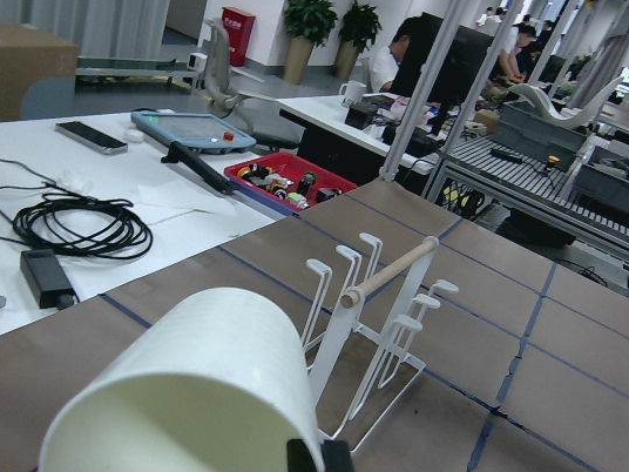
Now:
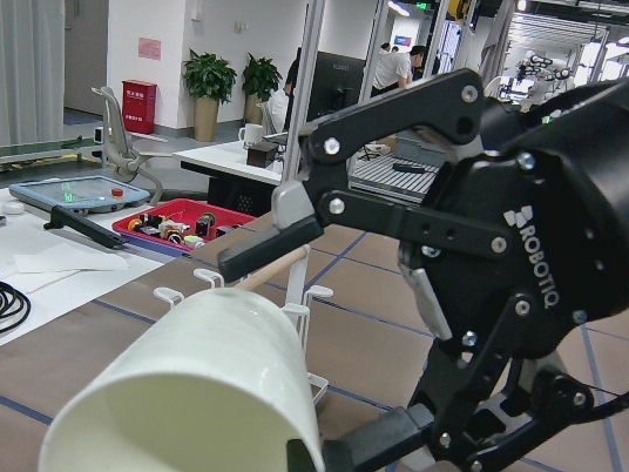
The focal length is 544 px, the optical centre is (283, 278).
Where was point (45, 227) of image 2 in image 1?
[162, 160]
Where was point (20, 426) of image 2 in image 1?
hidden
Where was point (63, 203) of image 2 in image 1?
[180, 140]
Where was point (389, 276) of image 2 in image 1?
[482, 270]
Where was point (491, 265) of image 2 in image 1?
moved
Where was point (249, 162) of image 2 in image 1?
[347, 121]
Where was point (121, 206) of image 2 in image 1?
[229, 149]
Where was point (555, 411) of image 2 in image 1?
moved
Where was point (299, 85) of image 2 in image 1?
[430, 61]
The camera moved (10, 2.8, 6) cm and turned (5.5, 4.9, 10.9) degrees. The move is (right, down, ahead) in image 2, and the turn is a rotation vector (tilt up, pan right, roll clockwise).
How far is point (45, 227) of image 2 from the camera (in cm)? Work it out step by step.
Match in image 1: (162, 160)
Lens distortion: small
Without the rotation = (162, 160) rotated by (-5.5, -4.9, -10.9) degrees = (99, 241)
Parallax in x = 99 − 45 = 54 px
Pixels from centre = 99 − 283 = -184 px
Depth = (focal length × move right − pixels from centre × move ahead) / parallax = (544 × 10 − (-184) × 6) / 54 = (5440 − (-1104)) / 54 = 6544 / 54 = 121.2 cm
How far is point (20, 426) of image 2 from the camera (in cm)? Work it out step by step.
Match in image 1: hidden, so can't triangulate
Depth by eye ≈ 54.1 cm
